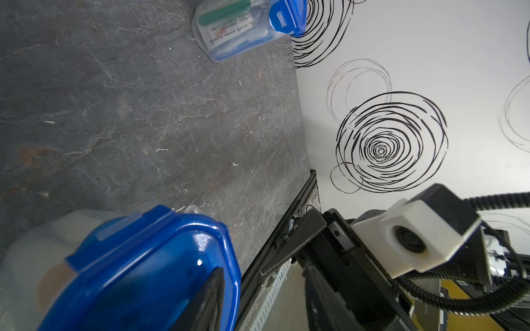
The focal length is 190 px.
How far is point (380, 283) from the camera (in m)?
0.156
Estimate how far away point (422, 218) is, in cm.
11.3
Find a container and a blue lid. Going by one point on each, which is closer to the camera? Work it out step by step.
Container: at (232, 25), depth ≈ 23.9 cm
Blue lid: at (144, 261), depth ≈ 7.0 cm
Depths: 7.0 < 23.9
Answer: blue lid
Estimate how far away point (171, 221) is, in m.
0.080
